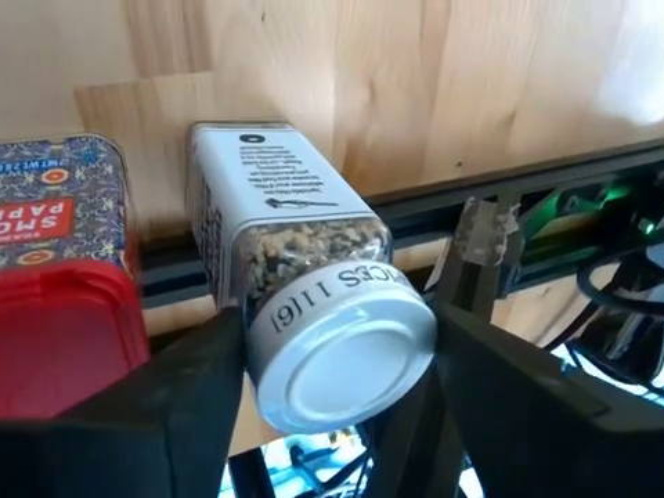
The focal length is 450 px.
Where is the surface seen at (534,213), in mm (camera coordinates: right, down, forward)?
(95, -17, 217)

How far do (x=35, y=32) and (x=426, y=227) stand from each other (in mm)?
172

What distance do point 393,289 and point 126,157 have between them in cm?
12.3

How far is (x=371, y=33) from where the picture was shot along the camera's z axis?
17.2 cm

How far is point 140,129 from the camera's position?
162 mm

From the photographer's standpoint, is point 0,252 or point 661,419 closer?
point 661,419

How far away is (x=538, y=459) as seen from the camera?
0.07 meters

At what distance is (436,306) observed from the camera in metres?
0.11

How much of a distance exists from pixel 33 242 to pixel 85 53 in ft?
0.23

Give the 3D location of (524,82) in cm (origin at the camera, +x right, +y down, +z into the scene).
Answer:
(8.8, -7.6, 21.0)

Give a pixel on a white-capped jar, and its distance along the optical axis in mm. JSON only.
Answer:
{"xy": [306, 263], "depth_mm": 104}

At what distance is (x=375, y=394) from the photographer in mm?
110

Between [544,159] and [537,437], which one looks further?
[544,159]

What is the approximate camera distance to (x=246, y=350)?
0.10m

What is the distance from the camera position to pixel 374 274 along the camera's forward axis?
0.10 meters

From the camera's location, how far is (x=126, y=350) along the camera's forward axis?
117 mm

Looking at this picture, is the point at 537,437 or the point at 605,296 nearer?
the point at 537,437

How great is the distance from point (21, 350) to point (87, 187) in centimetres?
5.1
